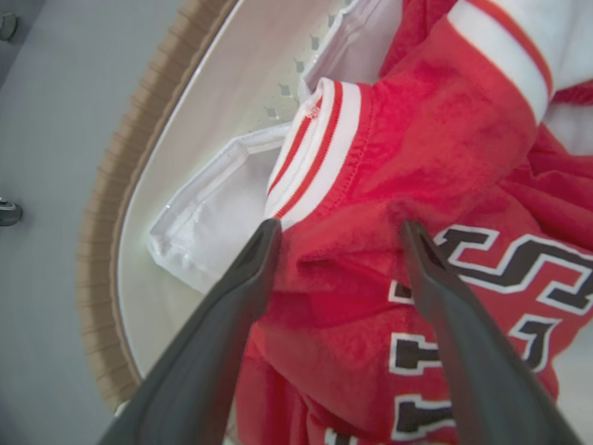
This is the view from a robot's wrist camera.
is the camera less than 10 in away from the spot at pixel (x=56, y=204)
No.
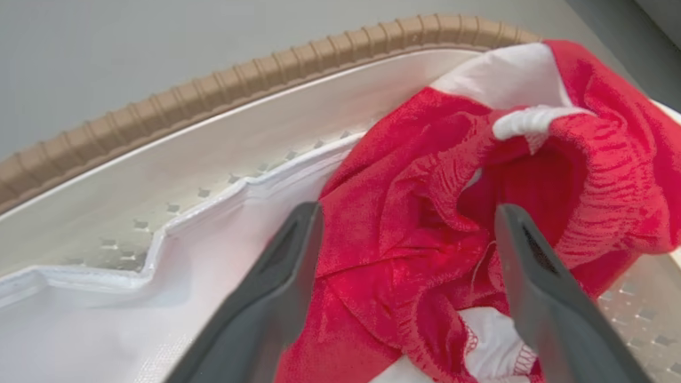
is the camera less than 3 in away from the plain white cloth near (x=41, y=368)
No.
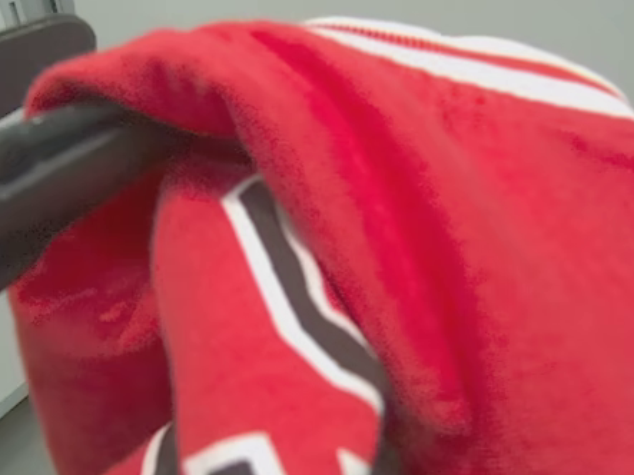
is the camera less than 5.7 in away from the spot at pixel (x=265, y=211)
Yes.
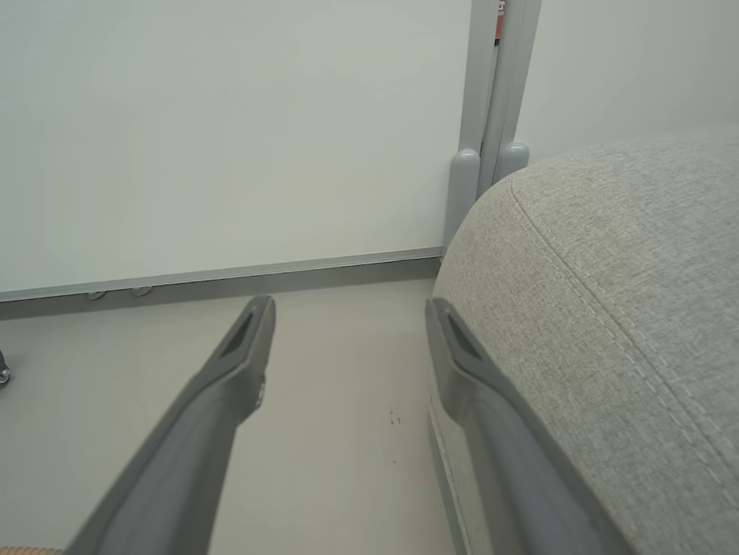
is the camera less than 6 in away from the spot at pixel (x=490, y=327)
No.
